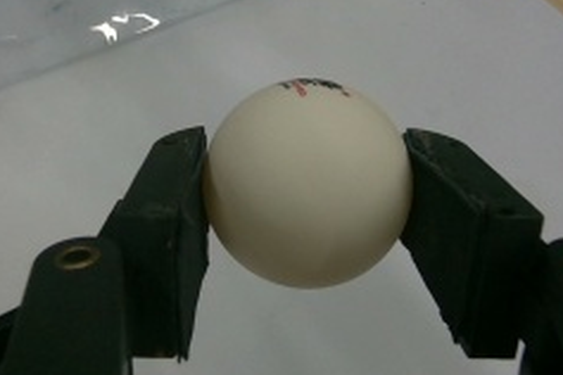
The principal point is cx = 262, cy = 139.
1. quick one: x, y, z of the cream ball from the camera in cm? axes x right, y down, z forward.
0.7, 0.6, 7.2
